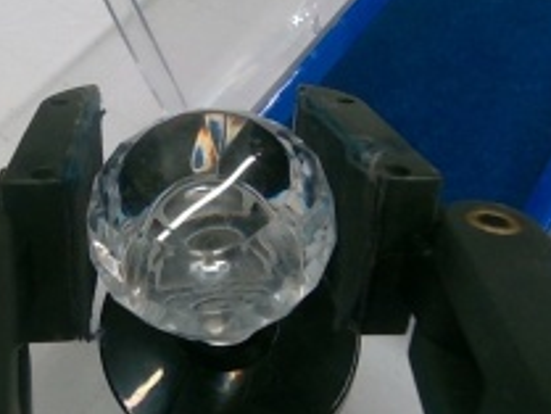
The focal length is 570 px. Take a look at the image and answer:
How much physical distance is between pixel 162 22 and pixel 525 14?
124mm

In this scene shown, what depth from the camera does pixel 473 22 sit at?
0.652 feet

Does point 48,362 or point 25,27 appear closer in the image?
point 48,362

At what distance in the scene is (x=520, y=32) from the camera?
7.75 inches

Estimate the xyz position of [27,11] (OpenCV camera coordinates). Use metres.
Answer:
(-0.099, -0.079, 0.213)

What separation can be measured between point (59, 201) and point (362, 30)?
143 millimetres

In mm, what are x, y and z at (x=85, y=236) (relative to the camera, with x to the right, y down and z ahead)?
(-28, 4, 82)

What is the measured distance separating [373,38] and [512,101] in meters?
0.045

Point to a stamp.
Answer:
(212, 222)

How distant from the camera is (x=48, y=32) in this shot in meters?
0.207

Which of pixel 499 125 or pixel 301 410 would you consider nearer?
pixel 301 410

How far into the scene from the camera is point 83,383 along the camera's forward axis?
0.145 meters

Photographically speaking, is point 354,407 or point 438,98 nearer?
point 354,407

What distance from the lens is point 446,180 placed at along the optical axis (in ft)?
0.546

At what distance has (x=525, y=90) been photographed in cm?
18.5

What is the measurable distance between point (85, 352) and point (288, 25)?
0.136 metres

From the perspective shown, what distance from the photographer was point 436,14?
200 mm

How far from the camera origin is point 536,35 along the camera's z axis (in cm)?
19.7
